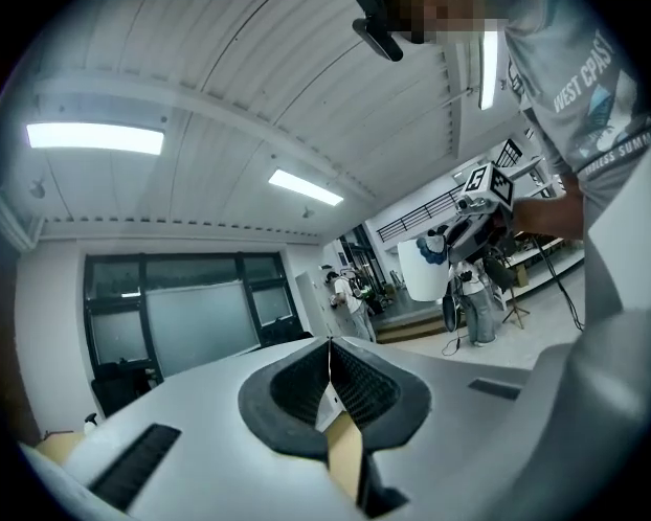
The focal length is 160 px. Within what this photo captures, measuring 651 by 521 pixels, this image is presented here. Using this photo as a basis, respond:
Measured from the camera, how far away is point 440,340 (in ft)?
6.57

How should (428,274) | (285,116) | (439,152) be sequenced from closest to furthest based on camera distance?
(428,274) < (285,116) < (439,152)

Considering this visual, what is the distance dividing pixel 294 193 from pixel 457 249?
2.54 meters

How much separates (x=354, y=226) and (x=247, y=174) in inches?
107.09

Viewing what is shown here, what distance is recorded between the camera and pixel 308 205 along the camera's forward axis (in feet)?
9.37

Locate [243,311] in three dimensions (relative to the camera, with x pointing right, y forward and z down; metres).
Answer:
(-1.510, 2.654, 0.931)

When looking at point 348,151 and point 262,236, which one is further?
point 262,236

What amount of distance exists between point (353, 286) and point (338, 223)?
1.74 meters

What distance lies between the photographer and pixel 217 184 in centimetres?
165.6

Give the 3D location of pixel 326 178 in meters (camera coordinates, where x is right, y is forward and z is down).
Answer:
(0.003, 2.286, -1.276)

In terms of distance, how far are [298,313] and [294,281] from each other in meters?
0.70

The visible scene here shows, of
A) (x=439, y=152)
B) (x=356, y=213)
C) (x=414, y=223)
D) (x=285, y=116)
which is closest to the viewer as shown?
(x=285, y=116)

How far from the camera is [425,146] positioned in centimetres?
204.5

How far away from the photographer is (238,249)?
113.18 inches

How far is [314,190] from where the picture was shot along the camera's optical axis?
1.94 m

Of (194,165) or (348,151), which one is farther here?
(348,151)

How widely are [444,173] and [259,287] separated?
14.565 ft

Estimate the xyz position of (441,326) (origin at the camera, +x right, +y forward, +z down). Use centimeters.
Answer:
(197.3, 221.8, 114.5)

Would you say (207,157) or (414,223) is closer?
(207,157)

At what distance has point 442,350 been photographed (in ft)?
5.63

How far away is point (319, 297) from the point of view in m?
3.05

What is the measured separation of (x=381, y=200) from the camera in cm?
329.4

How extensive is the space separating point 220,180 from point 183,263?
64.37 inches
